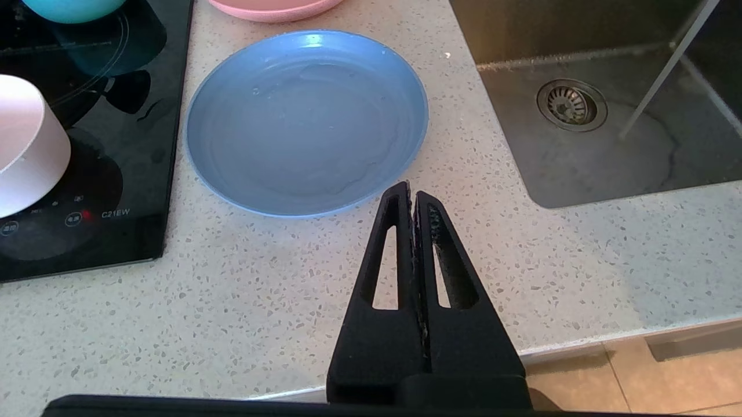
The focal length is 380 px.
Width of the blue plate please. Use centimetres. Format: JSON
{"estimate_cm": 21.2}
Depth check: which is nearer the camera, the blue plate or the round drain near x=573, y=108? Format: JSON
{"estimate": "blue plate"}
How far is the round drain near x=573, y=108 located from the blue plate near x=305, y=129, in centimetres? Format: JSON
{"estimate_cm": 51.3}
